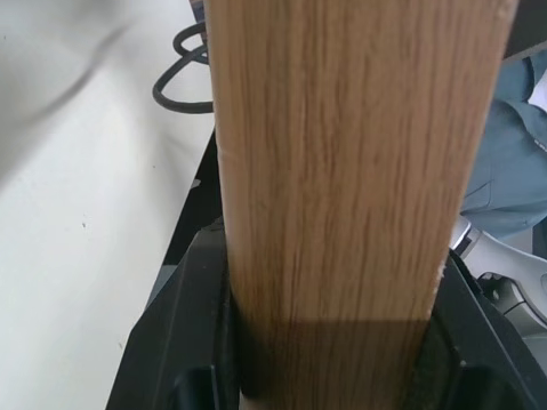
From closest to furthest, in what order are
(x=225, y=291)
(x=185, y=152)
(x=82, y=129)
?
(x=225, y=291) < (x=82, y=129) < (x=185, y=152)

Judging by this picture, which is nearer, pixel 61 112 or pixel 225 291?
pixel 225 291

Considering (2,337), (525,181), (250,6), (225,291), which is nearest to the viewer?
(250,6)

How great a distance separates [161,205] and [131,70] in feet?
0.311

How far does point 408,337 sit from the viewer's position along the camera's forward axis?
6.6 centimetres

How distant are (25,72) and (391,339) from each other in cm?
20.2

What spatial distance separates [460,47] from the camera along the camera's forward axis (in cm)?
4.8

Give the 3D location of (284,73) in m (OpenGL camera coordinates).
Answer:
(0.001, 0.014, -0.049)

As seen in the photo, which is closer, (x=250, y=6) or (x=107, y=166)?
(x=250, y=6)

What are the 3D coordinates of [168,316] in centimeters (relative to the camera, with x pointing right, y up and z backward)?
(-1.5, -1.6, -6.4)

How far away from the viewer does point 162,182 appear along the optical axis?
323mm

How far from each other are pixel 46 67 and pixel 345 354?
0.691 feet

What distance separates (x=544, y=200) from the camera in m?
0.881

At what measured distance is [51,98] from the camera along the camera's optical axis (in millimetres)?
215

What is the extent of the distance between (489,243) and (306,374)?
316mm

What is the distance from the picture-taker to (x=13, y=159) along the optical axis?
0.606 ft

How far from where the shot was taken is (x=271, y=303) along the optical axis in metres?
0.062

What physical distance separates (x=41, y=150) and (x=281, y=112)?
18.7 cm

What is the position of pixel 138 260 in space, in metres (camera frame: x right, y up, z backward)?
(-0.083, -0.034, -0.275)

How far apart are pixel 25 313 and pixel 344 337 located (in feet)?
0.528

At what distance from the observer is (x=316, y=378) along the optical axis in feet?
0.228

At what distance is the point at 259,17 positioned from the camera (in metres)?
0.047

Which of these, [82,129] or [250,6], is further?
[82,129]
